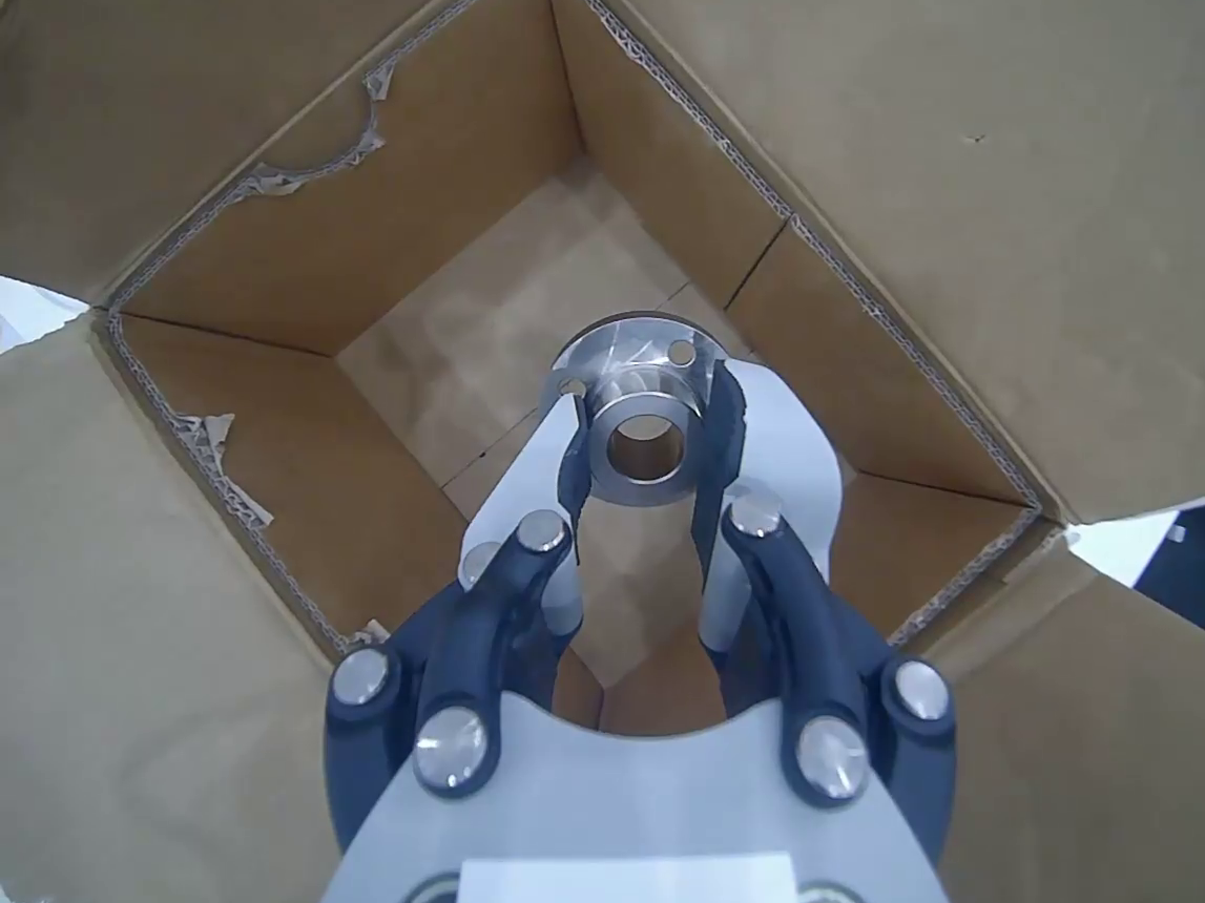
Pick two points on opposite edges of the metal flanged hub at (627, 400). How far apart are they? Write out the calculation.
Physical size ≈ 5.3 cm
Edge pixels: (603, 499), (650, 311)
Apparent size = √((650 − 603)² + (499 − 311)²) = 194 px
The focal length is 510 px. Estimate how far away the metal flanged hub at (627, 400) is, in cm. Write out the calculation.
Distance = focal length × physical size / apparent size = 510 × 5.3 / 194 = 13.9 cm
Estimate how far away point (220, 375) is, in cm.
21.6
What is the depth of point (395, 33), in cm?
19.1
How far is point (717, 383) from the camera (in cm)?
12.2
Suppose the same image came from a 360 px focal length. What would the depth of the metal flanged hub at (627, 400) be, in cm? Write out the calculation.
Distance = focal length × physical size / apparent size = 360 × 5.3 / 194 = 9.8 cm
